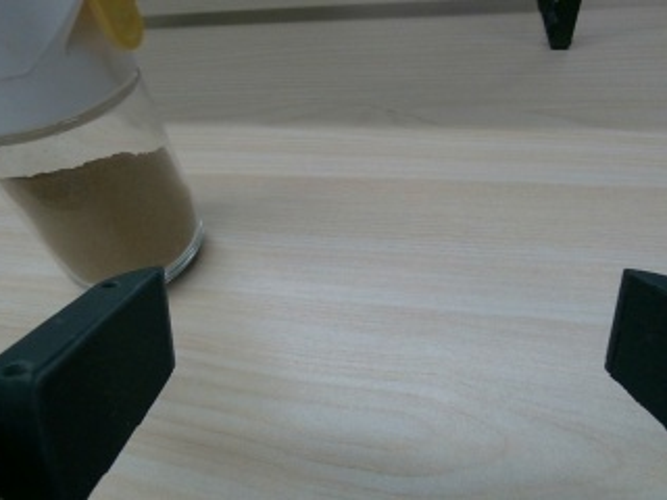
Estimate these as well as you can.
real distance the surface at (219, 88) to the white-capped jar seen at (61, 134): 18.6 cm
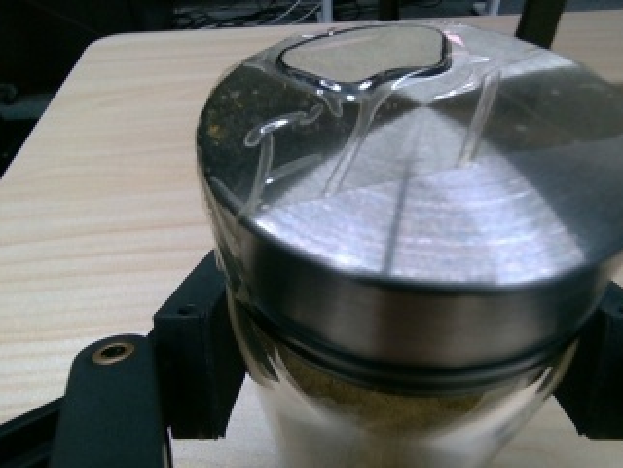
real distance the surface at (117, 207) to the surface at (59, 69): 137.4 cm
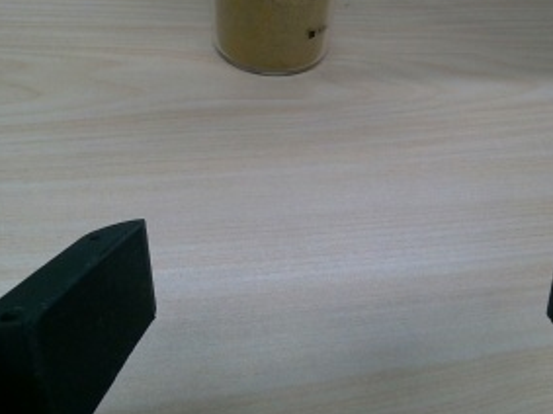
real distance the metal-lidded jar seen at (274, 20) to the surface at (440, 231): 16.2 cm
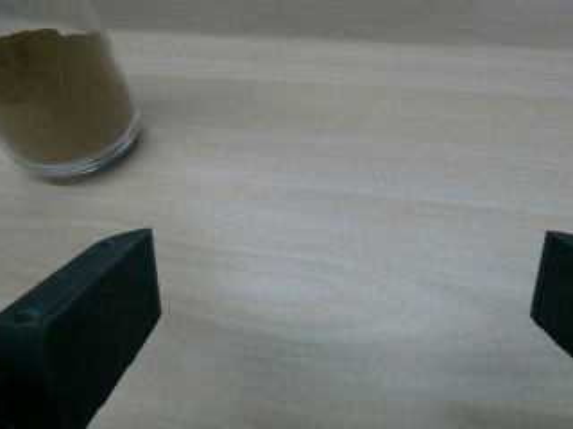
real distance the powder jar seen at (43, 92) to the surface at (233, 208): 6.4 cm
